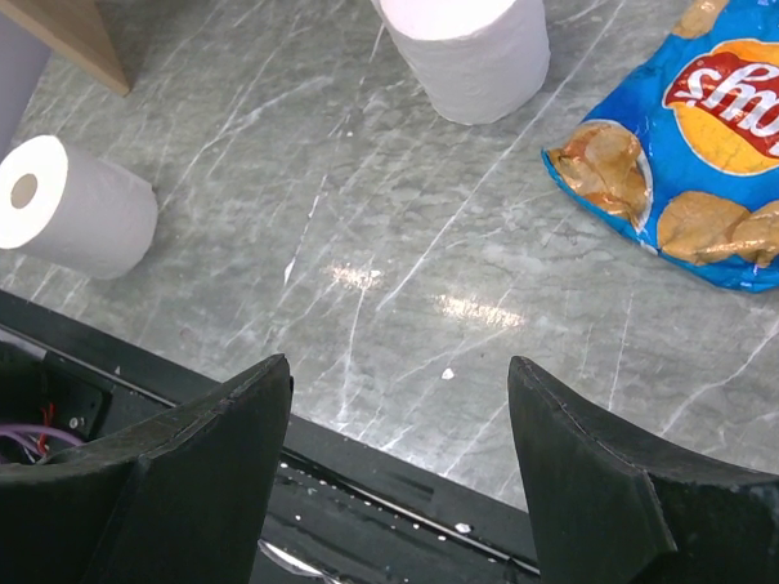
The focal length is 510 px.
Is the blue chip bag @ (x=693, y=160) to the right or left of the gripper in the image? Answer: right
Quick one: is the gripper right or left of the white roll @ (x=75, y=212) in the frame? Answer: right
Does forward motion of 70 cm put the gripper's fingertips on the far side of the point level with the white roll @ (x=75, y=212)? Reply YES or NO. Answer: YES
